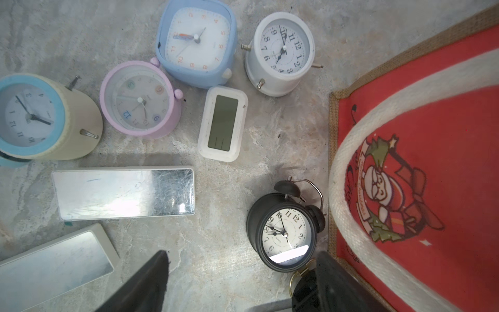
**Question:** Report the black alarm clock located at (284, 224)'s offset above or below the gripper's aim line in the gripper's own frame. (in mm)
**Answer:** Down by 87mm.

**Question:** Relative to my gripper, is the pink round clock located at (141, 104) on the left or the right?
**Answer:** Left.

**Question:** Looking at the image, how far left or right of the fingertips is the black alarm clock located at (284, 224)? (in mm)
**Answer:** Right by 51mm.

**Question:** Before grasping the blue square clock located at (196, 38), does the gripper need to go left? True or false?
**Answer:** True.

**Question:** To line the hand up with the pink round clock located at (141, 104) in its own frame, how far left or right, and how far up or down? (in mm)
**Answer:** Left by 130mm, up by 46mm.

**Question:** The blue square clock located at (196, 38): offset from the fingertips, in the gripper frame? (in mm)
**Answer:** Left by 59mm, up by 114mm, forward by 187mm.

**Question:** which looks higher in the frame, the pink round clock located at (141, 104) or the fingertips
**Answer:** The pink round clock located at (141, 104).

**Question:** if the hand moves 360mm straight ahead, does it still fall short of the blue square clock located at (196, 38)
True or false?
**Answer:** False.

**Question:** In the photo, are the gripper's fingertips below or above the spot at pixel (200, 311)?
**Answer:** Above.

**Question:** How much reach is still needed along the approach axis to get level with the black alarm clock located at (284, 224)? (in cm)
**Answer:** 10cm.

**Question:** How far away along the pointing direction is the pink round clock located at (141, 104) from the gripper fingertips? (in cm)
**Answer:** 16cm.

